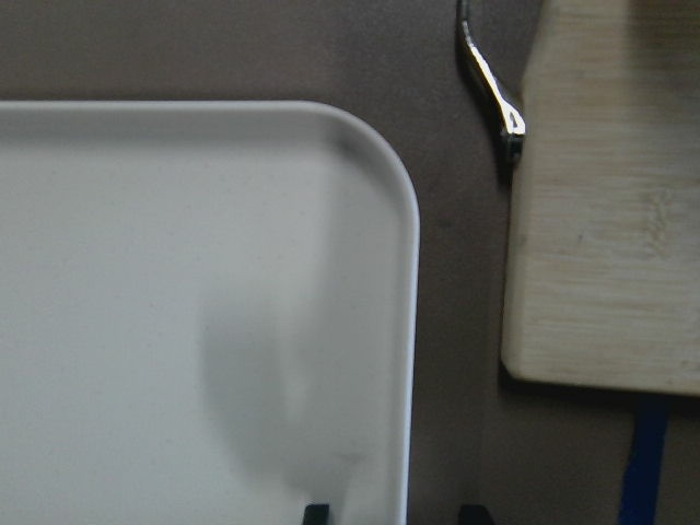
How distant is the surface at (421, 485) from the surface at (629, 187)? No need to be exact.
10cm
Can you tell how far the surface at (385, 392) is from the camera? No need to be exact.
16cm
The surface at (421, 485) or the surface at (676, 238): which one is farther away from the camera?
the surface at (421, 485)
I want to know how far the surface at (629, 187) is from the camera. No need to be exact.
13cm
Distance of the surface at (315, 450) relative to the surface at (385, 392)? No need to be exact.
3cm
